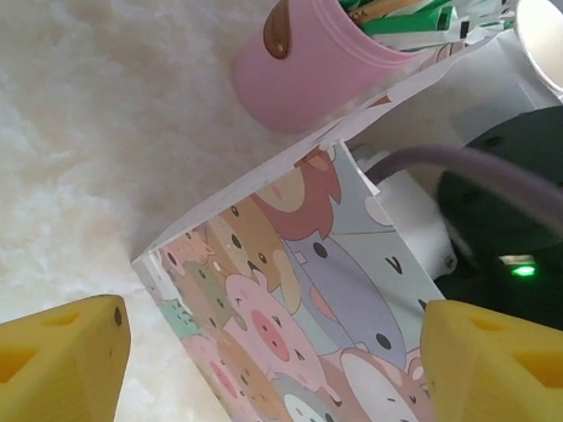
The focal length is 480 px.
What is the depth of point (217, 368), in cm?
31.3
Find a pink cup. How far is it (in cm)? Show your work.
Location: (311, 61)
Edge pixels: (270, 15), (346, 101)
Size in the image = sqrt((346 - 270)**2 + (101 - 15)**2) = 115 px
Actual size ~ 9.5 cm
Distance from the camera = focal length * actual size / size in the image = 480 * 9.5 / 115 = 39.7 cm
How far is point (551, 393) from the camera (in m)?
0.059
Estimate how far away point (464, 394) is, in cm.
7.5
